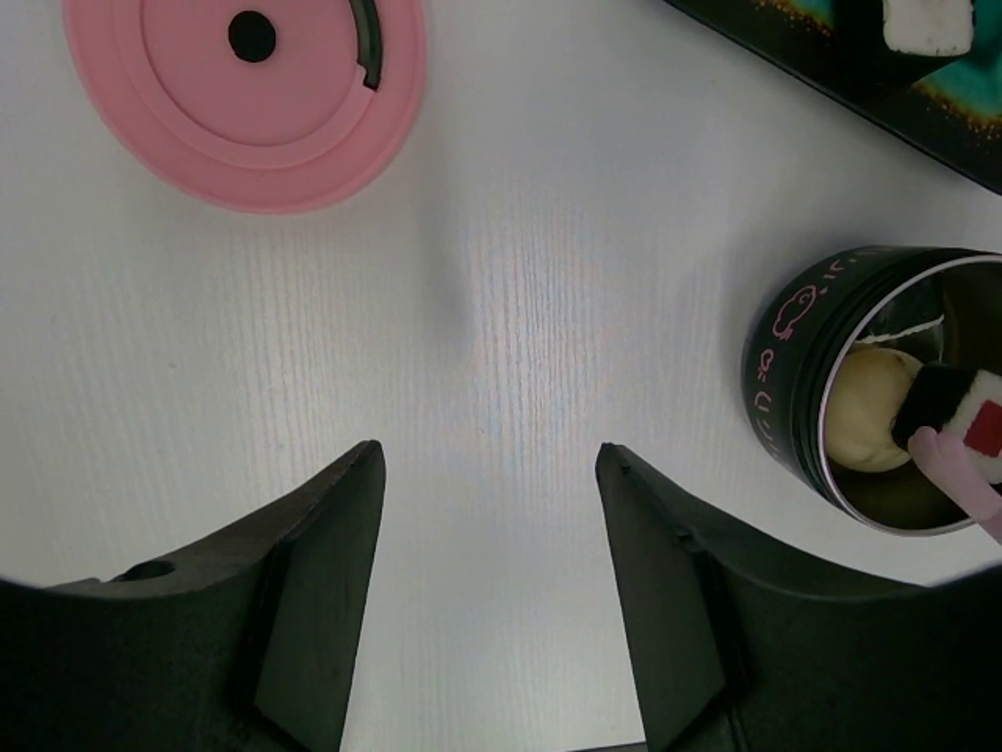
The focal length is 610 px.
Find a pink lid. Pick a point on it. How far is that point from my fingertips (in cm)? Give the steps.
Where the fingertips would meet: at (495, 461), depth ~ 14.9 cm
Pink lid: at (262, 105), depth ~ 22.1 cm
Forward = object depth - fingertip depth = 22.1 - 14.9 = 7.2 cm
Right of the fingertips ~ -8.6 cm
Down from the fingertips ~ -12.0 cm
Straight-line distance = sqrt(forward**2 + right**2 + down**2) = sqrt(7.2**2 + (-8.6)**2 + (-12.0)**2) = 16.4 cm
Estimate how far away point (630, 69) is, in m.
0.249
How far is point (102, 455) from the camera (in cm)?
26.2
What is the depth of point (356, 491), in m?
0.121
